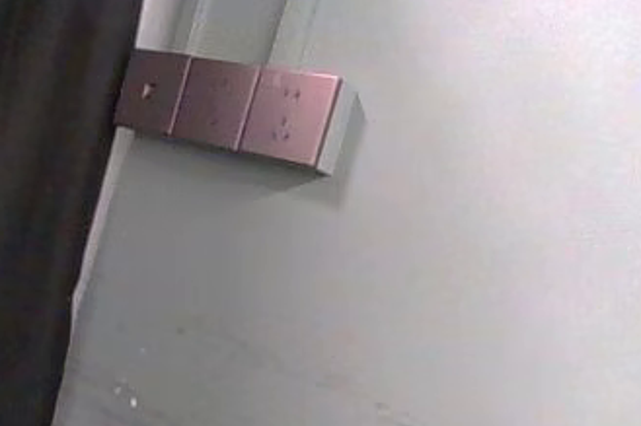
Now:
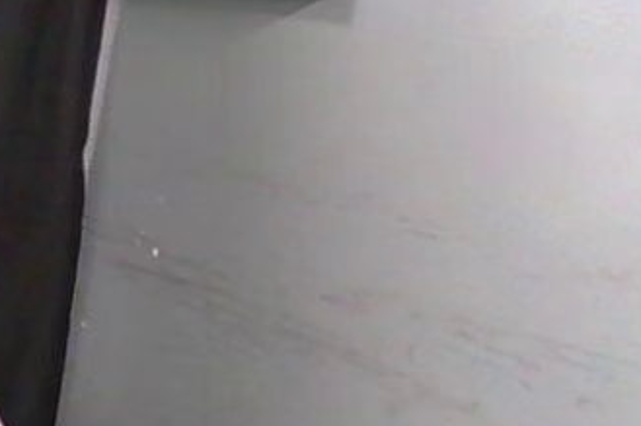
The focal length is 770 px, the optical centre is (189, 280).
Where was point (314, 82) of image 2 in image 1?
[302, 258]
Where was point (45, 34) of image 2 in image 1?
[47, 179]
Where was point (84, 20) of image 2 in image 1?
[87, 169]
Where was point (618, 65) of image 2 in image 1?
[595, 285]
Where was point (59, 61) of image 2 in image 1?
[58, 205]
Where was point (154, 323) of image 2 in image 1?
out of view
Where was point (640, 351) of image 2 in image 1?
out of view
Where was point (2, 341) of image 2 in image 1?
out of view
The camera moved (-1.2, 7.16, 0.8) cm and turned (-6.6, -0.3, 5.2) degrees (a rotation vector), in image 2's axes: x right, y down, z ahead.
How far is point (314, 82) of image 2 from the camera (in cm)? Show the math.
Match in image 1: (302, 258)
Lens distortion: small
With the camera's turn undone = (302, 258) rotated by (6.6, 0.3, -5.2) degrees = (301, 158)
Disparity in y = 158 - 82 = 76 px
Pixels from centre = 158 - 280 = -122 px
Depth = (focal length · move down - pixels from centre · move ahead) / disparity = (770 · 7.16 - (-122) · 0.8) / 76 = (5513.2 - (-97.6)) / 76 = 5610.8 / 76 = 73.8 cm
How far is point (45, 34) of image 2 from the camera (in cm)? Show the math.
Match in image 1: (47, 179)
Lens distortion: small
With the camera's turn undone = (47, 179) rotated by (6.6, 0.3, -5.2) degrees = (35, 101)
Disparity in y = 101 - 34 = 67 px
Pixels from centre = 101 - 280 = -179 px
Depth = (focal length · move down - pixels from centre · move ahead) / disparity = (770 · 7.16 - (-179) · 0.8) / 67 = (5513.2 - (-143.2)) / 67 = 5656.4 / 67 = 84.4 cm
